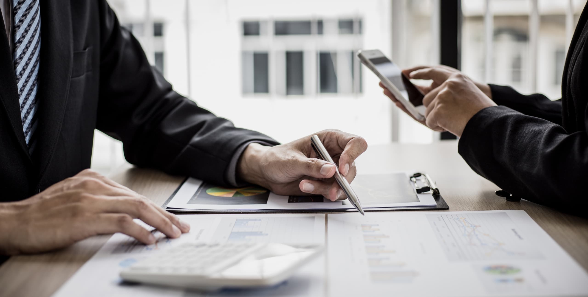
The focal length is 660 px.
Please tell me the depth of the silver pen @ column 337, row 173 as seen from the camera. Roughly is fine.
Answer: 72 cm
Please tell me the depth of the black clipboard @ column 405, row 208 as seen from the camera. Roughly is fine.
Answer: 71 cm
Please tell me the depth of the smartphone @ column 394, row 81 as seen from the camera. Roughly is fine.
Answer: 91 cm
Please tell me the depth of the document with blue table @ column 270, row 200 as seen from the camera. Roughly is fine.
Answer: 76 cm
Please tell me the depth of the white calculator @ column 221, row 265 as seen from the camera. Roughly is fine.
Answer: 55 cm
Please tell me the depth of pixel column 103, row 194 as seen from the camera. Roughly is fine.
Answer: 64 cm
